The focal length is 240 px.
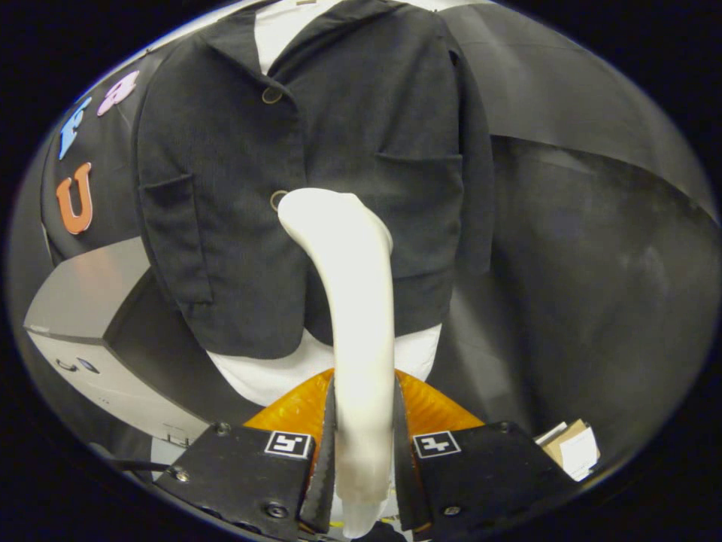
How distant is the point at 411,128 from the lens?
0.611 feet

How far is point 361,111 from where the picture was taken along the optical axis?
171mm

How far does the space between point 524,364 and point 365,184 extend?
0.68m

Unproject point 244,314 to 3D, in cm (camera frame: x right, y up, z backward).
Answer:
(-11.4, -4.8, -21.5)

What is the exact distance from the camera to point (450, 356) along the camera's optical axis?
86.5 centimetres

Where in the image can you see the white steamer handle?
(362, 317)

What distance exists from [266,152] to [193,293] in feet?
0.56

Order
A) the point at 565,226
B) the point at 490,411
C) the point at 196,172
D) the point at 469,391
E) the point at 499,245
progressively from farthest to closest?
the point at 469,391
the point at 490,411
the point at 499,245
the point at 565,226
the point at 196,172

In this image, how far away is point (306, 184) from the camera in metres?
0.20

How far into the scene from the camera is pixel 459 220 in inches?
9.69

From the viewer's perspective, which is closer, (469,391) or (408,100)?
(408,100)

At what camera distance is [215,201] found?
0.17m

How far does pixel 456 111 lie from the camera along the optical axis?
185 mm

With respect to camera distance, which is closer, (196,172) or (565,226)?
(196,172)

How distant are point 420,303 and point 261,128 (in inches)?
10.47

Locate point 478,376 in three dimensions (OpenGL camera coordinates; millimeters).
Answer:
(428, -443, -731)

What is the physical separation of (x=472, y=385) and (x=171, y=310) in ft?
3.19

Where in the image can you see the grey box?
(83, 293)

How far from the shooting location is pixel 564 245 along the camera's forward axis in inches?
13.72
